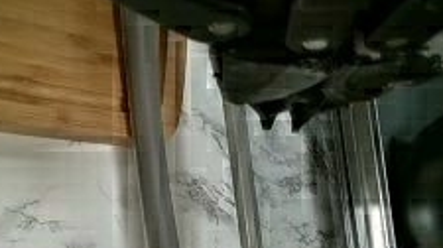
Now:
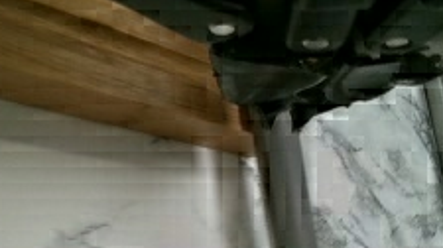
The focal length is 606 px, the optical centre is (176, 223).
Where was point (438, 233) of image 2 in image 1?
[302, 189]
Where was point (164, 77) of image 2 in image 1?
[71, 107]
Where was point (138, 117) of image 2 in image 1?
[56, 133]
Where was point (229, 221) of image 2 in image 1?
[125, 193]
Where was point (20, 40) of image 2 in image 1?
out of view
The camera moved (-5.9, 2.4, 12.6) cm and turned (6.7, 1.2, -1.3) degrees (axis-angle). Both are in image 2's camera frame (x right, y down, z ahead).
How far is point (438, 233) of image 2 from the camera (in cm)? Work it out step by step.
In image 1: (302, 189)
Lens distortion: small
Without the rotation = (302, 189) rotated by (-6.7, -1.2, 1.3) degrees = (289, 263)
Shift in x = 289 - 438 = -149 px
Pixels from centre = 289 - 176 = 113 px
Depth = (focal length · move right - pixels from centre · move ahead) / shift = (606 · (-5.9) - 113 · 12.6) / (-149) = (-3575.4 - 1423.8) / (-149) = -4999.2 / (-149) = 33.6 cm
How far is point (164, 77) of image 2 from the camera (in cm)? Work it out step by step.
In image 1: (71, 107)
Lens distortion: small
Without the rotation = (71, 107) rotated by (-6.7, -1.2, 1.3) degrees = (61, 176)
Shift in x = 61 - 164 = -103 px
Pixels from centre = 61 - 176 = -115 px
Depth = (focal length · move right - pixels from centre · move ahead) / shift = (606 · (-5.9) - (-115) · 12.6) / (-103) = (-3575.4 - (-1449)) / (-103) = -2126.4 / (-103) = 20.6 cm
